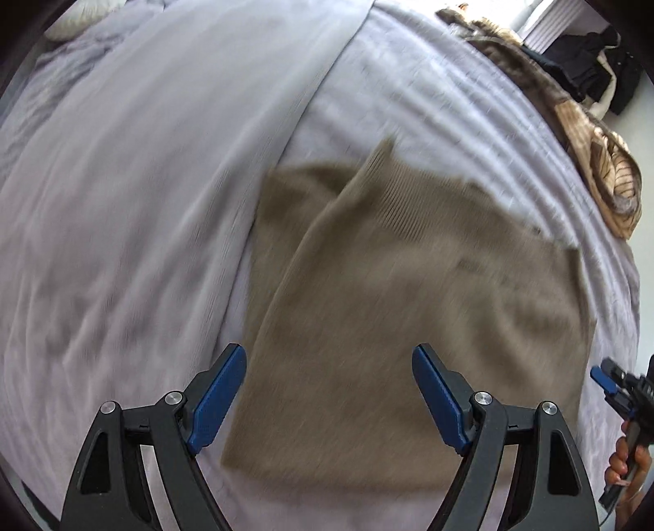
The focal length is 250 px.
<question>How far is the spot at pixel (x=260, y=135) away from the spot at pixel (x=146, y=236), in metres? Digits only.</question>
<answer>0.118</answer>
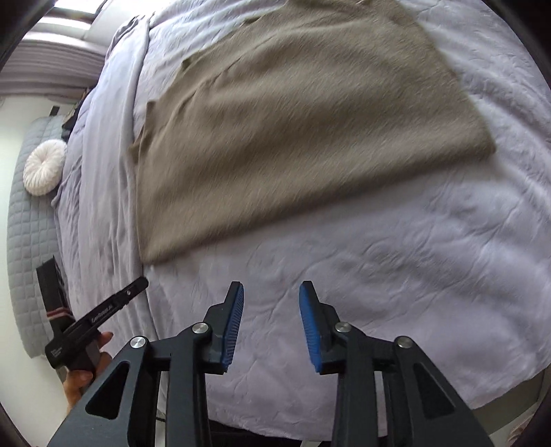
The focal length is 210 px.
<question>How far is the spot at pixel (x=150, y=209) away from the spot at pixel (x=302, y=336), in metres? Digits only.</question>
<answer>0.244</answer>
